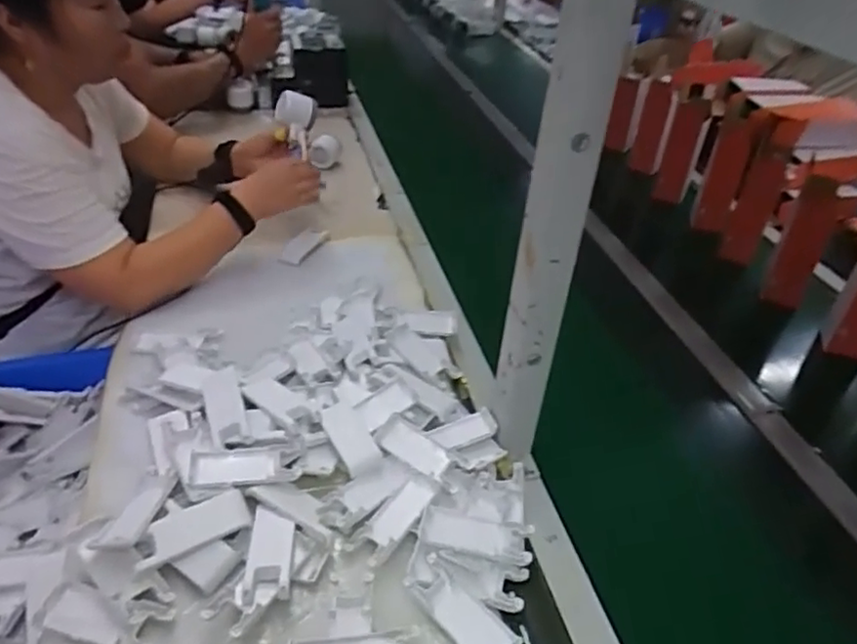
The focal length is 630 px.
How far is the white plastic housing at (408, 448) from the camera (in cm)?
66.7
